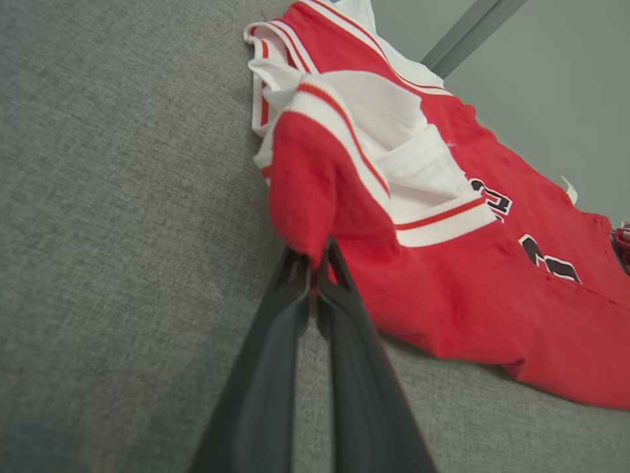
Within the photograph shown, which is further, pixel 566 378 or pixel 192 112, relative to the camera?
pixel 566 378

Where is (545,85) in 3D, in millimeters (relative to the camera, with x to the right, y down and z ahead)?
(476, -311, 654)

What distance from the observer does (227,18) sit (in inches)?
6.85

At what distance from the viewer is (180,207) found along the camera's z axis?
0.111 metres

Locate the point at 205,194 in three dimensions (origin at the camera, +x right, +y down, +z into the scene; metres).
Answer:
(-0.041, -0.016, 0.118)

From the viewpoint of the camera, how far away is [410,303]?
5.14 inches

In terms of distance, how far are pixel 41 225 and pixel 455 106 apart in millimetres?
289

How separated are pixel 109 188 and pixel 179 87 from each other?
0.193 ft

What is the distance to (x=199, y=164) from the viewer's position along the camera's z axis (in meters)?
0.122

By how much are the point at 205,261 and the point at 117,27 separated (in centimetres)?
11.0

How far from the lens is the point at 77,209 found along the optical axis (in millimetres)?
93

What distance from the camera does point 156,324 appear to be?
0.094 metres

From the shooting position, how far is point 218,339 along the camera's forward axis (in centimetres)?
10.1

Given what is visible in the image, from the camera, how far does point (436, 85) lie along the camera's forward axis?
0.932 feet

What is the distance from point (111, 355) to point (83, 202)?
0.154 feet

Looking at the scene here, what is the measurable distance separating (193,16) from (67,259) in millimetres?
140

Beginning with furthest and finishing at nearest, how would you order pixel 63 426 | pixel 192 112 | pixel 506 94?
pixel 506 94
pixel 192 112
pixel 63 426

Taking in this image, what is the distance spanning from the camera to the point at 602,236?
35.7 centimetres

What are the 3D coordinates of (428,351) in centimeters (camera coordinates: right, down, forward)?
(4.9, 4.9, 14.1)

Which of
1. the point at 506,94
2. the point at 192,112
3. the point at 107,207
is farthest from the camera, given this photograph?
the point at 506,94

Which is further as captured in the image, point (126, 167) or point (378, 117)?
point (378, 117)

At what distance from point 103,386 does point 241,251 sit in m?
0.057

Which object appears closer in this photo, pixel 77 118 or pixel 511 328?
pixel 77 118
